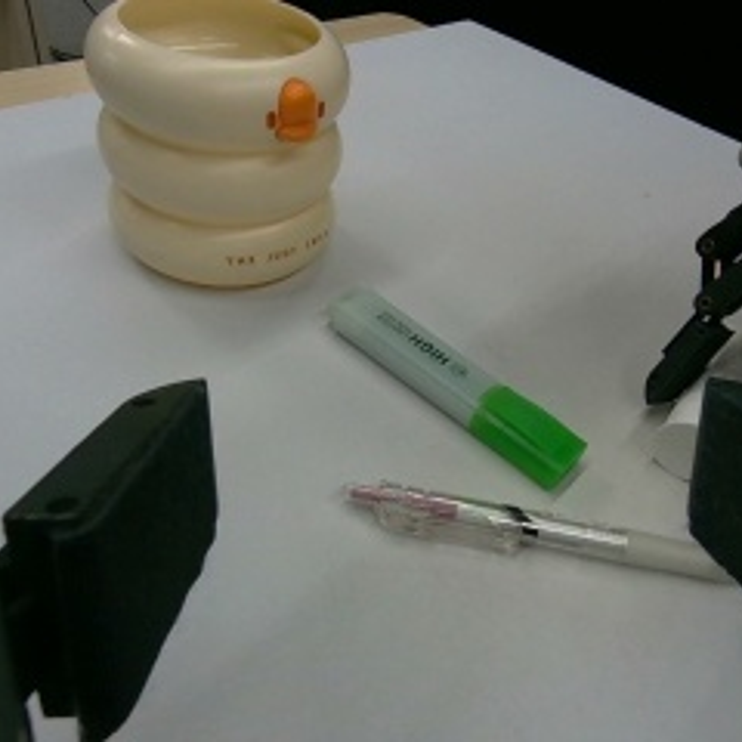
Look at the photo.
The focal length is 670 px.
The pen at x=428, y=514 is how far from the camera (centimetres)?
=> The depth is 22.6 centimetres.
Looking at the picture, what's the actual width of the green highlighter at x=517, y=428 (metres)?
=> 0.023 metres, roughly.
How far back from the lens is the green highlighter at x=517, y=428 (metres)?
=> Roughly 0.251 metres from the viewpoint.
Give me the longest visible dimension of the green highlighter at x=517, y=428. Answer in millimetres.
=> 117 millimetres, roughly.
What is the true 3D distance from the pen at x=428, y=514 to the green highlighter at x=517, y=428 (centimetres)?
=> Just about 5.0 centimetres.
